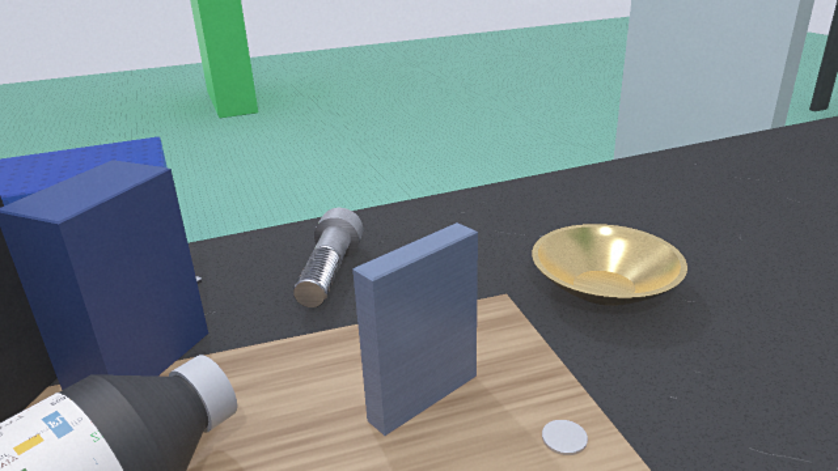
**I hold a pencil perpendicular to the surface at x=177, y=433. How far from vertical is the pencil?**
72°

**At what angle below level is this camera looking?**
27°

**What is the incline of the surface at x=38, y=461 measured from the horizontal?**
29°

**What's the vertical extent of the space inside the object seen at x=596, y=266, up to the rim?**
2.0 cm

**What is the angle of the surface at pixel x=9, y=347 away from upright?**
0°

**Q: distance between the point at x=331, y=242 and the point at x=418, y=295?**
14.9 cm

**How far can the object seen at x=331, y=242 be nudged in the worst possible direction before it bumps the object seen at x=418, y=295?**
8.6 cm

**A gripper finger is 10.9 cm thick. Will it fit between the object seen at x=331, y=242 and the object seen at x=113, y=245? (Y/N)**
N

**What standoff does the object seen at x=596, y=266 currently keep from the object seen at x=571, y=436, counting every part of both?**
8.1 cm

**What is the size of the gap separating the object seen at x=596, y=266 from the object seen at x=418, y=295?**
7.2 cm

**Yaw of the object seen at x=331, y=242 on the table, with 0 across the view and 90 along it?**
84°

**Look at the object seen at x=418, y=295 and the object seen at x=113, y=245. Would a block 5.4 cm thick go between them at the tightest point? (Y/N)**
Y

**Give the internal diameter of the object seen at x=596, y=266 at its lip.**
8.2 cm

